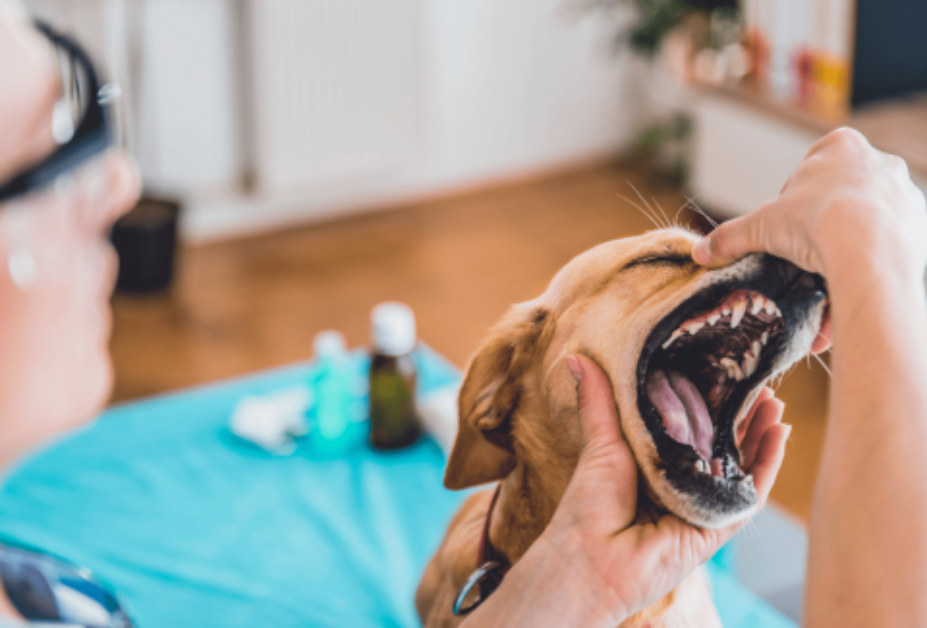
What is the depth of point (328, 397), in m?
0.84
